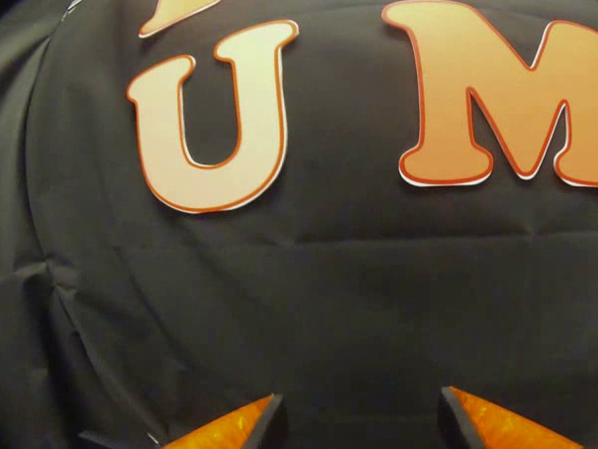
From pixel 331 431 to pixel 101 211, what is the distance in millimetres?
674

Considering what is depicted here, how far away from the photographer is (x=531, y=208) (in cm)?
31.4

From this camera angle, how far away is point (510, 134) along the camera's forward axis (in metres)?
0.298

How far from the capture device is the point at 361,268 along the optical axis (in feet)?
1.312

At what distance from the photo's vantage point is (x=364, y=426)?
482mm

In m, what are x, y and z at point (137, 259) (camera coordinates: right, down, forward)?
(-0.306, 0.062, 0.538)

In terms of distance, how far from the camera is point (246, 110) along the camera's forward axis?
15.63 inches

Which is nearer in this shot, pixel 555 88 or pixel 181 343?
pixel 555 88

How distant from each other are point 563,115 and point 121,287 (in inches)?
31.40

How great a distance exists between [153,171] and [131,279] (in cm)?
24.9

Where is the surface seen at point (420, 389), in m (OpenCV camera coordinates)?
(0.188, 0.305, 0.424)

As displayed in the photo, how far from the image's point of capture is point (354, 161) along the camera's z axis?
37.0 cm

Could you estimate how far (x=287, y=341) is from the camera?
0.471m

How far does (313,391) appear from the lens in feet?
1.603

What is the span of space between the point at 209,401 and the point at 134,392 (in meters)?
0.186

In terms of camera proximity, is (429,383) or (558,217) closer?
(558,217)

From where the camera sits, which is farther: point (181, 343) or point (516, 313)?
point (181, 343)

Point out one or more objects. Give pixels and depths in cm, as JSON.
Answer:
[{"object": "black cloth wall", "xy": [351, 296], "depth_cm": 41.5}]
